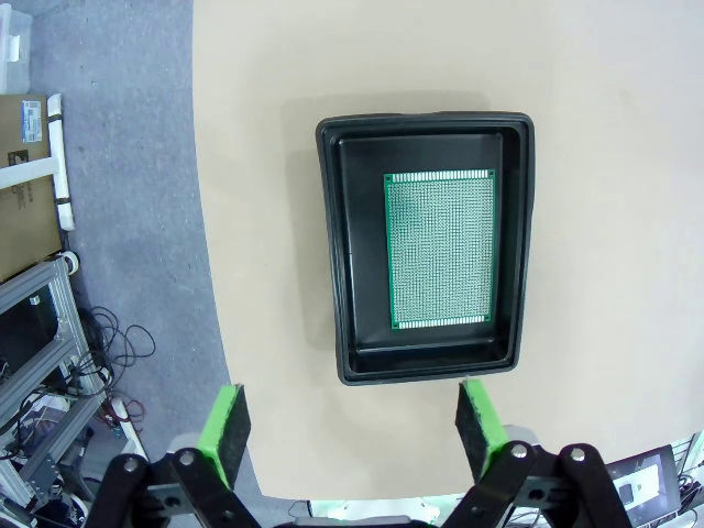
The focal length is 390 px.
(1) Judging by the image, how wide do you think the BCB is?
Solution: 8.1 centimetres
